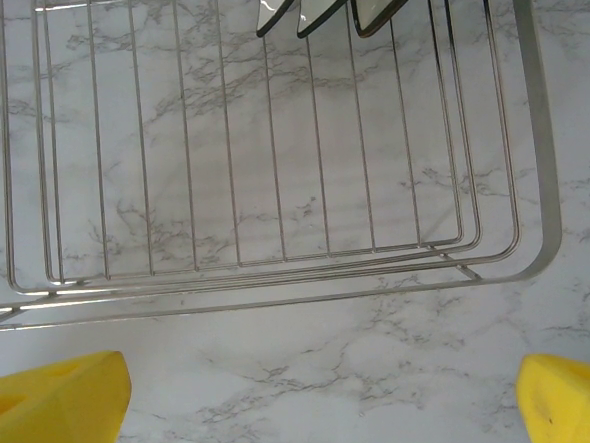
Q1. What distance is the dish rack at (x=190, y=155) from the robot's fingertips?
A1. Around 0.238 m

